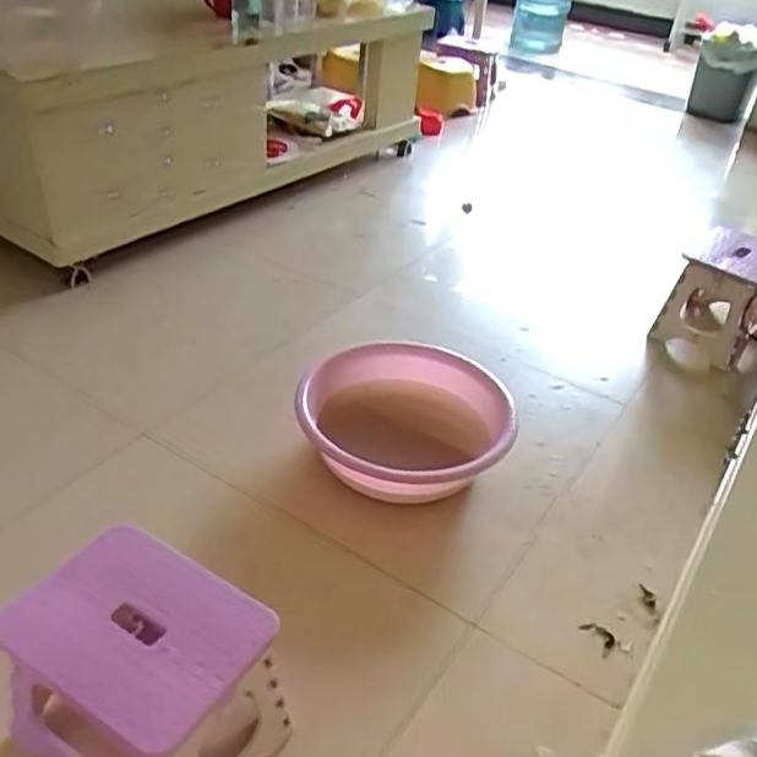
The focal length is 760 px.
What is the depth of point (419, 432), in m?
1.146
